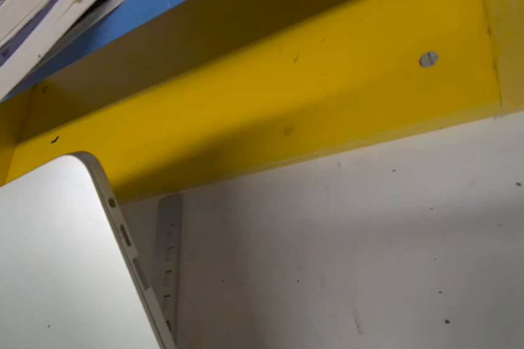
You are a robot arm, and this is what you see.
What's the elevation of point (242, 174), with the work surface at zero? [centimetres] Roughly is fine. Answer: 0
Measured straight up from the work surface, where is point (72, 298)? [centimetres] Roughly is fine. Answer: 11
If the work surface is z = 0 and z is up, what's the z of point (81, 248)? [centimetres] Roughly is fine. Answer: 12
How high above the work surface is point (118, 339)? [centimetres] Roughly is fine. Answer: 10
